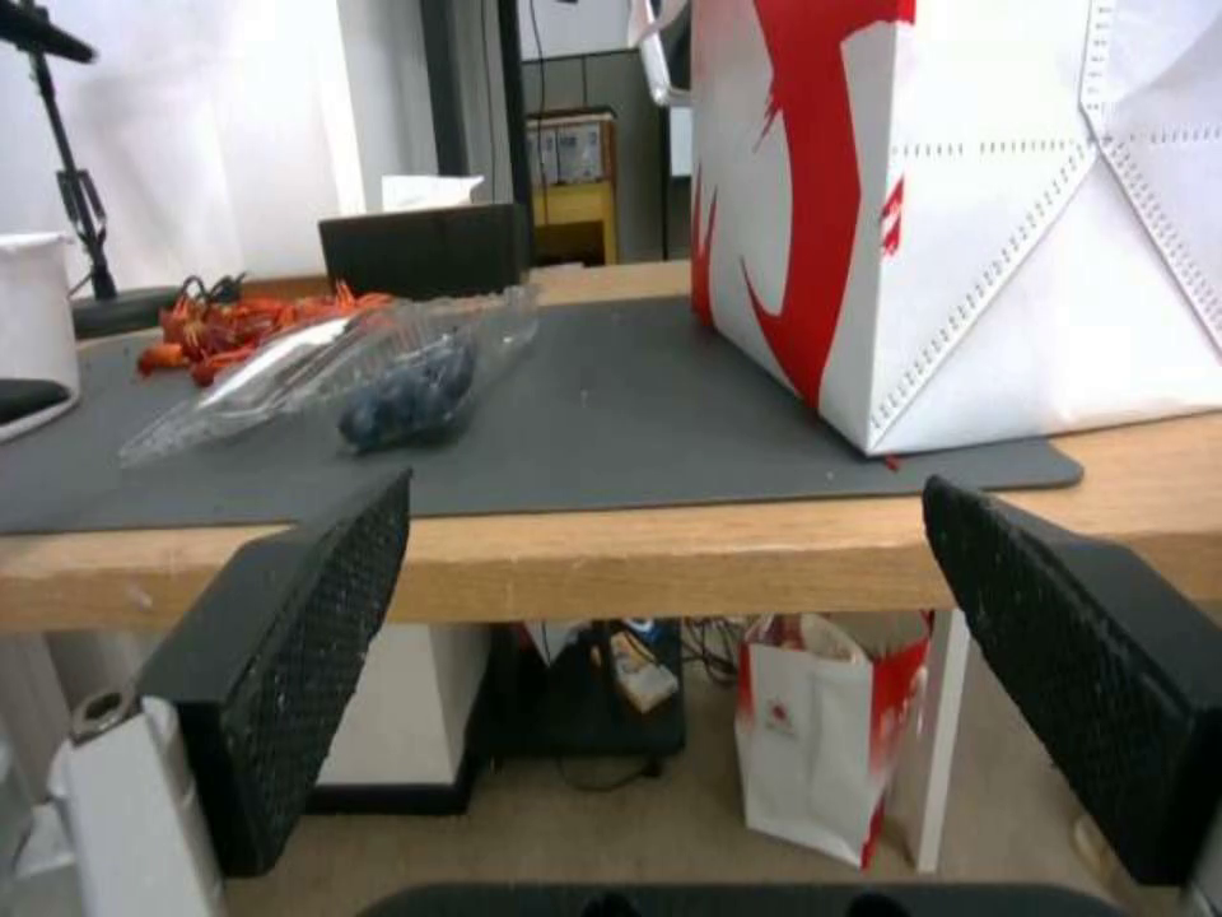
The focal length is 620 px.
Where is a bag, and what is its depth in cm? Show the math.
Position in the image: (829, 696)
Opposite edges: (734, 728), (899, 741)
Apparent span = sqrt((899 - 734)^2 + (741 - 728)^2) = 166 px
Physical span ≈ 26.2 cm
Depth = focal length * physical span / apparent span = 620 * 26.2 / 166 = 97.9 cm
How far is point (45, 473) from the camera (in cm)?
34.5
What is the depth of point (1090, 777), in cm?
8.0
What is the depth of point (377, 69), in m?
0.885
